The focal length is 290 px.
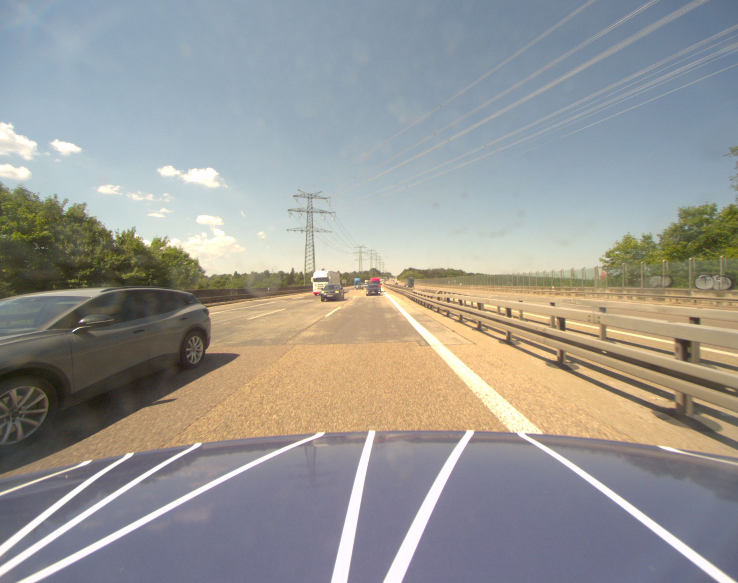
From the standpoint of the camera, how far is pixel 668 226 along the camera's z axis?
26.4 metres

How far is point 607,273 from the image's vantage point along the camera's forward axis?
30694 mm

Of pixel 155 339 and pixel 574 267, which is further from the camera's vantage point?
pixel 574 267

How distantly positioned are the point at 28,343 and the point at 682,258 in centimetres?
3989

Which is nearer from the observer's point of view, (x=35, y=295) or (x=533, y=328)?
(x=533, y=328)

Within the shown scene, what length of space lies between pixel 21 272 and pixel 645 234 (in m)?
59.0

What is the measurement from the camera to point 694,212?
2506cm

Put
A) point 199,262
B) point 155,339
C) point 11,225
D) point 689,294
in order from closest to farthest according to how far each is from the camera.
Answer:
point 155,339 → point 11,225 → point 689,294 → point 199,262

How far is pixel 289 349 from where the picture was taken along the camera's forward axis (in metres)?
7.74

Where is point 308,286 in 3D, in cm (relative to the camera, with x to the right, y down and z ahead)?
(-1397, -117, 6711)

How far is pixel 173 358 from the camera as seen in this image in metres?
5.07

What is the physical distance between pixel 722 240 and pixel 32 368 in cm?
3805

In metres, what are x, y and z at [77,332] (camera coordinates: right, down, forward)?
(-3.55, 0.49, 3.59)

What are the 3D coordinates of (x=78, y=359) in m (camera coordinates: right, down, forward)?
(-3.43, 0.81, 3.49)

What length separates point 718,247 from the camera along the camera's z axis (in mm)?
24045

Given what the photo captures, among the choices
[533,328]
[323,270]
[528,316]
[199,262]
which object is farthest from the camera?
[323,270]

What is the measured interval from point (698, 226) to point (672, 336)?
30056 millimetres

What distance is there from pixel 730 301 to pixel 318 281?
40823 mm

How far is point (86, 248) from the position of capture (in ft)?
68.0

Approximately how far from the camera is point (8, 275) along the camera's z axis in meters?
18.8

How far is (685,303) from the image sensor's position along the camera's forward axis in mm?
22439

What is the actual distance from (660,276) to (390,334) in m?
29.6

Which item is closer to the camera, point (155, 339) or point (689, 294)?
point (155, 339)
